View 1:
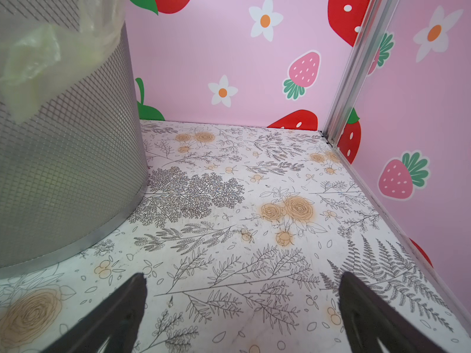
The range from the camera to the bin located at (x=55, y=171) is 15.3 centimeters.
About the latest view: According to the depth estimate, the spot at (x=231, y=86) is 42.9 centimeters from the camera.
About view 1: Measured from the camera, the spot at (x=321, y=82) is 43.4 centimeters away.
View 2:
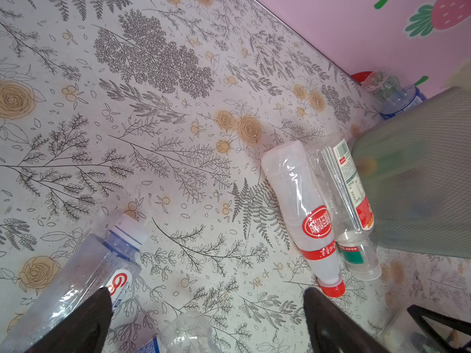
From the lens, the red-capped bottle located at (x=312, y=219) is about 25.6 centimeters away.
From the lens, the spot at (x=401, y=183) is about 31.5 centimeters away.
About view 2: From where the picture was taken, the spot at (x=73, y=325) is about 6.0 centimeters away.
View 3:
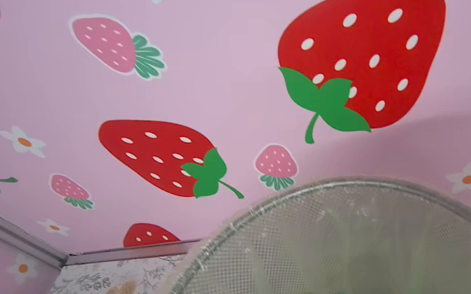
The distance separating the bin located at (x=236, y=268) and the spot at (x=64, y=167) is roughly 47.2 centimeters.
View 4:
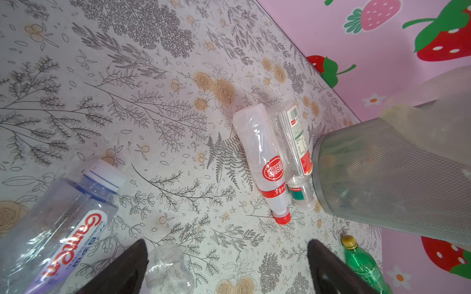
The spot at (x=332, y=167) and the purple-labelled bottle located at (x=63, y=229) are 43.8 centimeters apart.
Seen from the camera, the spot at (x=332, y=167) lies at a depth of 37.2 centimeters.
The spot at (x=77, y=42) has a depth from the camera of 19.1 centimeters.
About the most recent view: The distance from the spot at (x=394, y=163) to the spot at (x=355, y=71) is 33.7 centimeters.
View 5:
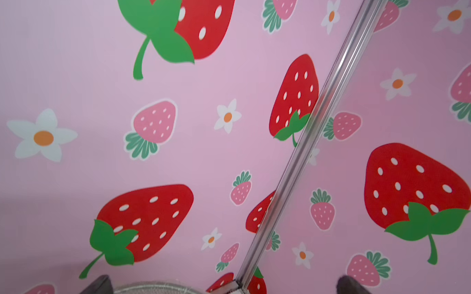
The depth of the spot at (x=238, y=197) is 57.1 centimeters.
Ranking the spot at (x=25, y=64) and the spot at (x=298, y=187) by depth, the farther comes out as the spot at (x=298, y=187).
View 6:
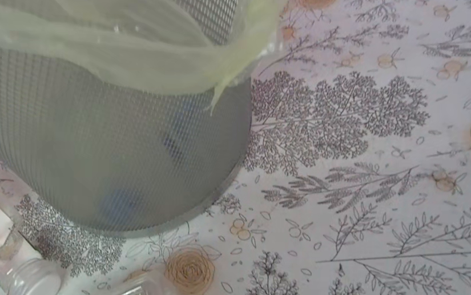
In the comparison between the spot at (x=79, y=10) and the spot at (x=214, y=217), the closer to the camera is the spot at (x=79, y=10).
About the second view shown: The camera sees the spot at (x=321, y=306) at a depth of 8.3 centimeters.
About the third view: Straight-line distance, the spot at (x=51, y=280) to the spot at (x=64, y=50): 64.4 centimeters.
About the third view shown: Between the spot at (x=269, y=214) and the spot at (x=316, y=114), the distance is 19.5 centimeters.
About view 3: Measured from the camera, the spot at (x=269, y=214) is 26.8 centimeters away.
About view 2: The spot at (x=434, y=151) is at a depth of 28.8 centimeters.
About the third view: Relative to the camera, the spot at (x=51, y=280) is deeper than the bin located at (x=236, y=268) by 63.5 centimeters.
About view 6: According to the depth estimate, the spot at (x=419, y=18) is 42.2 centimeters from the camera.
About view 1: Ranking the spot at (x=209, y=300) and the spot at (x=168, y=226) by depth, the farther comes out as the spot at (x=168, y=226).
